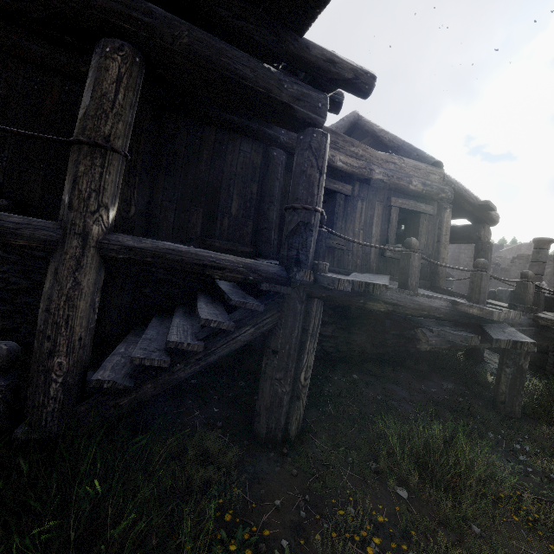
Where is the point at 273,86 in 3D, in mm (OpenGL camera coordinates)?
(-35, 2178, -3160)

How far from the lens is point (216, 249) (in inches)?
204

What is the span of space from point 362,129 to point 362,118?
0.53 meters

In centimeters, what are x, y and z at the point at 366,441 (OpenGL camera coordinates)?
(116, -213, -360)

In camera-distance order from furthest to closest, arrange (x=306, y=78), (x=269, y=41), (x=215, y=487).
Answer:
(x=306, y=78) > (x=269, y=41) > (x=215, y=487)

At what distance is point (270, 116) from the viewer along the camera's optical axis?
335 cm

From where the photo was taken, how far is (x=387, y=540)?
2.38 metres

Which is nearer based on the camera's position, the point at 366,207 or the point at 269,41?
the point at 269,41

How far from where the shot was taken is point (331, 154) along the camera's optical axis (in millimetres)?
5898

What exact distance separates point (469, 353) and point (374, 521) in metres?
7.29

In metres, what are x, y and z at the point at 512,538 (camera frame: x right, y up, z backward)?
(2.19, -2.44, -2.58)

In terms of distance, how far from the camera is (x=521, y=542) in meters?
2.52

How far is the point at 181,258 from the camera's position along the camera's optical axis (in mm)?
2922

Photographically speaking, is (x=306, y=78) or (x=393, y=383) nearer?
(x=306, y=78)

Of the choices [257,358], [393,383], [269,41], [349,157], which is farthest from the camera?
[349,157]

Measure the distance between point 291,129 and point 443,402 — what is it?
18.2 ft

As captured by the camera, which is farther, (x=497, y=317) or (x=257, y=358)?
(x=257, y=358)

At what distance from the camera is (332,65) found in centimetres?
327

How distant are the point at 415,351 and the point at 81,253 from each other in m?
7.45

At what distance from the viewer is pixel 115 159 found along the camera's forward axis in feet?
8.84

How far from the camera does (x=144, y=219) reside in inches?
187

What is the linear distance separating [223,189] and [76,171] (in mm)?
2885

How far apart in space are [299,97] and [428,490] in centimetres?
455
